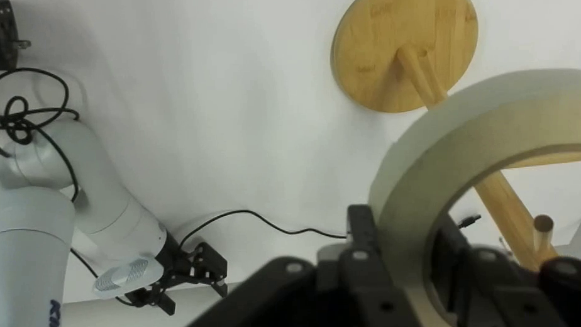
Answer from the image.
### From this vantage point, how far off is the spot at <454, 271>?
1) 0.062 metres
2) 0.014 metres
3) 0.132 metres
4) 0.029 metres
3)

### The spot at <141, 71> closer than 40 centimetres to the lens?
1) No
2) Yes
1)

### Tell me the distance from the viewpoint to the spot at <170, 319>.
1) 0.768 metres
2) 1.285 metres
1)

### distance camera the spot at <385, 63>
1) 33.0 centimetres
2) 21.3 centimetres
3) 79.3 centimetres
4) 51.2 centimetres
4)

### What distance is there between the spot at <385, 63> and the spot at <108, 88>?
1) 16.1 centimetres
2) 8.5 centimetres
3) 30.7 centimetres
3)

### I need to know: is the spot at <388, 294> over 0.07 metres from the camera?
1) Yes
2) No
1)

